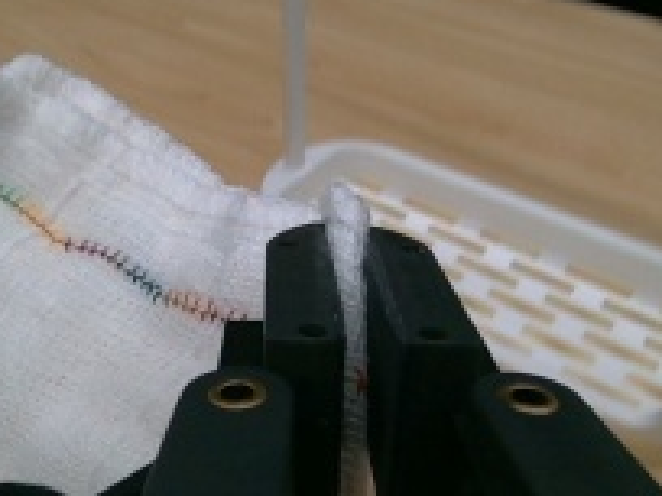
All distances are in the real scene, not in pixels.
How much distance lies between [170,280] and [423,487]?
6.8 cm

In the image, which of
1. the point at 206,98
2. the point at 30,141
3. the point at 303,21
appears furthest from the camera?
the point at 206,98

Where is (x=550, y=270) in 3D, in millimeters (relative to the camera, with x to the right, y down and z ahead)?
(73, 8, 242)

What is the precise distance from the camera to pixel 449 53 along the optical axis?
39.8 centimetres

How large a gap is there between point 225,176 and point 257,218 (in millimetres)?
178

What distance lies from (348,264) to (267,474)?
0.146ft

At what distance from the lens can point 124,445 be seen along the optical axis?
0.332ft

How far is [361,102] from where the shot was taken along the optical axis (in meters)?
0.353

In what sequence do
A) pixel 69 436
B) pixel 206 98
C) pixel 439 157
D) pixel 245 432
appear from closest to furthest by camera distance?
1. pixel 245 432
2. pixel 69 436
3. pixel 439 157
4. pixel 206 98

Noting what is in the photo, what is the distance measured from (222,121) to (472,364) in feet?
0.912

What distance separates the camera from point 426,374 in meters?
0.074

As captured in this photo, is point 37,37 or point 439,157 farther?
point 37,37

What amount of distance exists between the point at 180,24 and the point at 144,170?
12.09 inches

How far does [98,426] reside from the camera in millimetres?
105

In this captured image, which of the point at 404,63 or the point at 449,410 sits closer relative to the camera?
the point at 449,410

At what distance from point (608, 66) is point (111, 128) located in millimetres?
321

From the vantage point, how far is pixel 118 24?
42.0 centimetres

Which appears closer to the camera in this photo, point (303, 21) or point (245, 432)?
point (245, 432)

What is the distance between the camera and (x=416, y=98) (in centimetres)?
35.8

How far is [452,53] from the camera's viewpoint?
1.306ft

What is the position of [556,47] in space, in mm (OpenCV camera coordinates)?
(127, -114, 409)

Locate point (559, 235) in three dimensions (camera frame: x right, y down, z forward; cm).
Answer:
(7.7, -0.4, 24.5)

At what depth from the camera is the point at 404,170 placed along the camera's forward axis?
269mm
